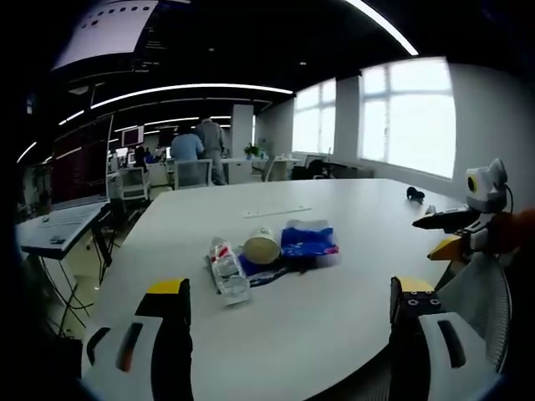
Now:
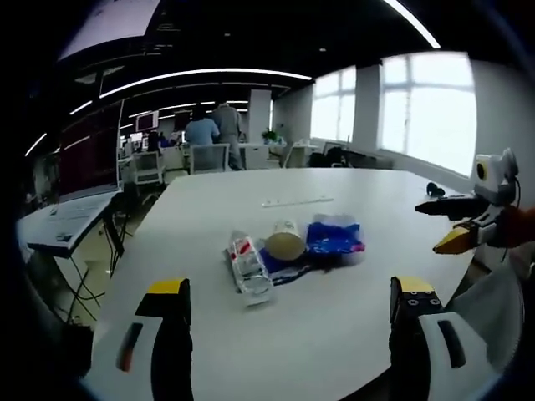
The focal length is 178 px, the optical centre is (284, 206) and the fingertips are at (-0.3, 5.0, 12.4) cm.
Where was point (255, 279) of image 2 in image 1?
[233, 280]
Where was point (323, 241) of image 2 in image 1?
[297, 244]
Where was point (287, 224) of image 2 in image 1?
[263, 230]
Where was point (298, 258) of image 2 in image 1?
[274, 261]
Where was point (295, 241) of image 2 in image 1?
[270, 246]
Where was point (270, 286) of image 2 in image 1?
[247, 286]
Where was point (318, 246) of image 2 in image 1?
[292, 250]
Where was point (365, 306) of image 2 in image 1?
[341, 304]
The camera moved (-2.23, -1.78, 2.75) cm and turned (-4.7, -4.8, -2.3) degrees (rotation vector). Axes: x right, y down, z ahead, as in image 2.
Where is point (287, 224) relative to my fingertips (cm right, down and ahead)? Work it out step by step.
Same point in image 1: (263, 230)
Lens distortion: small
Corrected for the turn = (263, 230) rotated by (4.7, 4.8, 2.3) degrees = (277, 215)
Disparity in x = 277 − 287 = -10 px
Pixels from centre = 277 − 284 = -7 px
Depth = (focal length × move right − pixels from centre × move ahead) / disparity = (178 × (-2.23) − (-7) × 2.75) / (-10) = (-396.94 − (-19.25)) / (-10) = -377.69 / (-10) = 37.8 cm
Right of the camera = (x − centre x) × depth / focal length = (287 − 284) × 37.8 / 178 = 0.6 cm
Down from the camera = (y − centre y) × depth / focal length = (224 − 206) × 37.8 / 178 = 3.8 cm
Offset = (right, down, depth) − fingertips = (0.6, 3.8, 37.8) − (-0.3, 5.0, 12.4) = (0.9, -1.2, 25.4) cm
Between the fingers? no
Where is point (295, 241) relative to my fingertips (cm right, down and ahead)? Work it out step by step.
Same point in image 1: (270, 246)
Lens distortion: too large to triangulate
Estimated depth ≈ 33.2 cm
Right of the camera = (x − centre x) × depth / focal length = (295 − 284) × 33.2 / 178 = 2.1 cm
Down from the camera = (y − centre y) × depth / focal length = (241 − 206) × 33.2 / 178 = 6.5 cm
Offset = (right, down, depth) − fingertips = (2.1, 6.5, 33.2) − (-0.3, 5.0, 12.4) = (2.4, 1.5, 20.8) cm
Between the fingers? no
